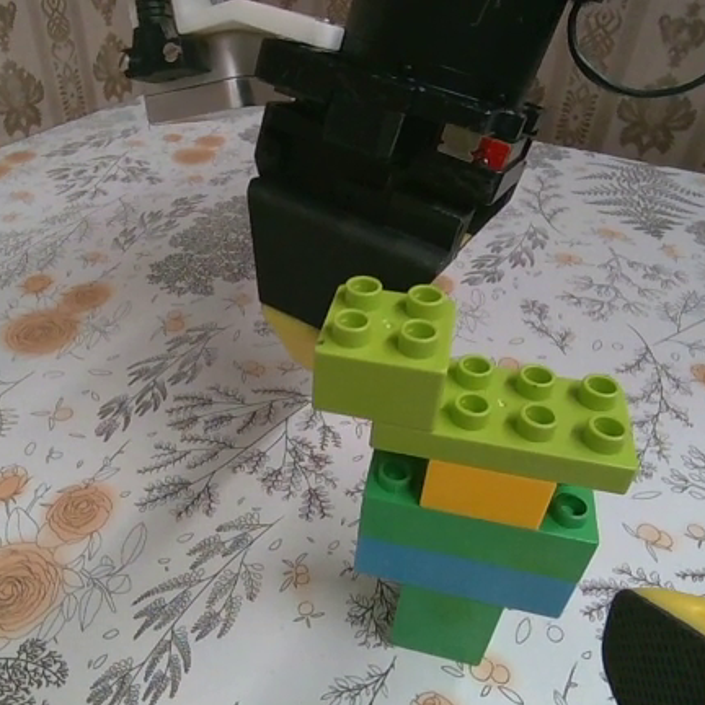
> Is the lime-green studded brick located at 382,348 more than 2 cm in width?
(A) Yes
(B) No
(A) Yes
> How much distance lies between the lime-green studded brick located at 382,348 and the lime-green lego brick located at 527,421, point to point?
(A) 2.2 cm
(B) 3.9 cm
(B) 3.9 cm
